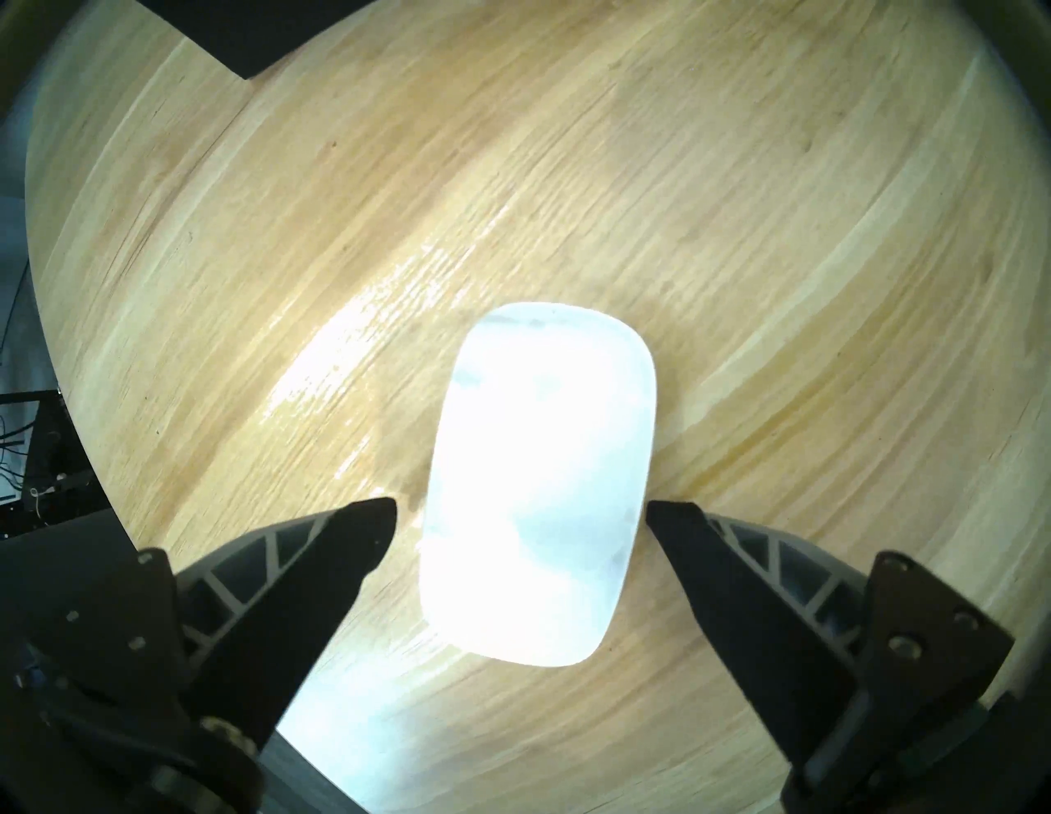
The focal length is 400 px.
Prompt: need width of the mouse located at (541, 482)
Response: 59 mm

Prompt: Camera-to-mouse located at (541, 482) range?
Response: 106 mm

